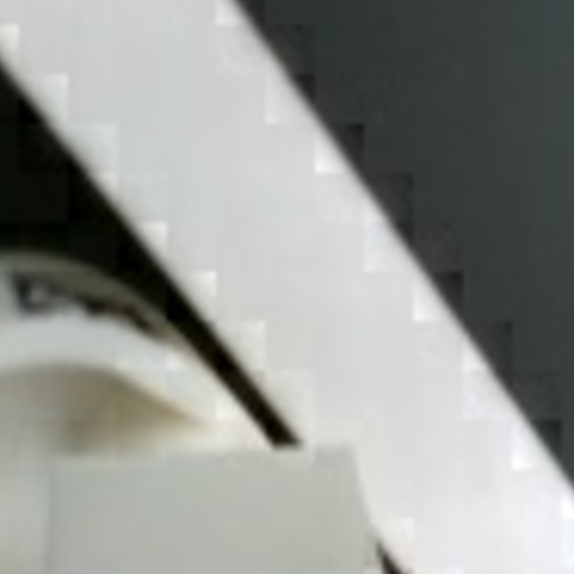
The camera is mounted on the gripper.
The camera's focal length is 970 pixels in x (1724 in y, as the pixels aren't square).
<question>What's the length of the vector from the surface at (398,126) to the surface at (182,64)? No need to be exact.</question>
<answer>The actual distance between the surface at (398,126) and the surface at (182,64) is close to 6 centimetres.</answer>
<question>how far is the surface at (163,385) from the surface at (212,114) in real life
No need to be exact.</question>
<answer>The actual distance between the surface at (212,114) and the surface at (163,385) is close to 2 centimetres.</answer>
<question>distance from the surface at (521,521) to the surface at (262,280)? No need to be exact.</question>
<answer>The surface at (521,521) and the surface at (262,280) sit about 5 centimetres from each other.</answer>
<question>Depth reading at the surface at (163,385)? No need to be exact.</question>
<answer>Looking through the camera, the surface at (163,385) is about 12 centimetres away.</answer>
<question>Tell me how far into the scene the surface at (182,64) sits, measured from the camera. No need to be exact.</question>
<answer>In this image, the depth of the surface at (182,64) is roughly 12 centimetres.</answer>
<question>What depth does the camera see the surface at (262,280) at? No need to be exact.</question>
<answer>The image puts the surface at (262,280) at a depth of 13 centimetres.</answer>
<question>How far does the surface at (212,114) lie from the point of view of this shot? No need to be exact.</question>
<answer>In this image, the depth of the surface at (212,114) is roughly 12 centimetres.</answer>
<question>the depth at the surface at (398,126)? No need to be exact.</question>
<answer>The z-distance from the camera to the surface at (398,126) is 17 centimetres.</answer>
